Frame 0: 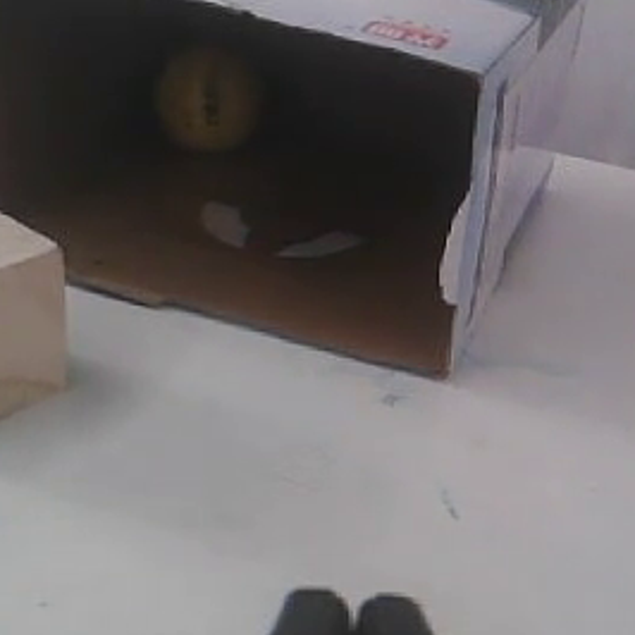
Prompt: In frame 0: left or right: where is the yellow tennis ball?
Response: left

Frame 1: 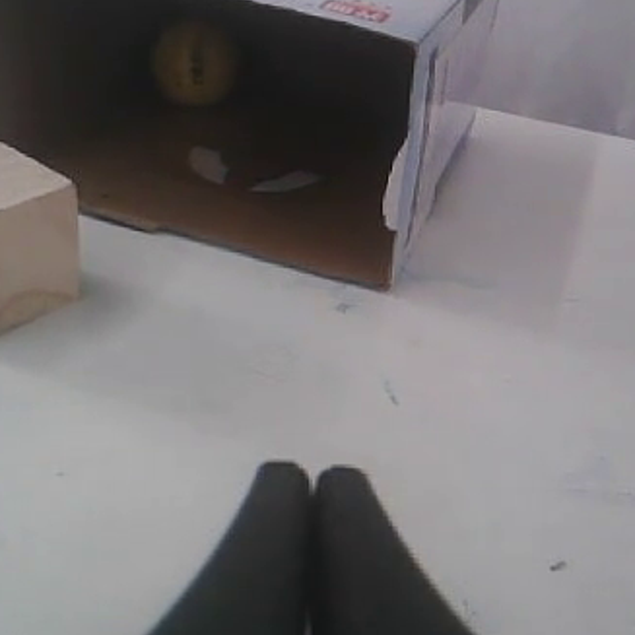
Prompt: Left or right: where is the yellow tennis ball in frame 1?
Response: left

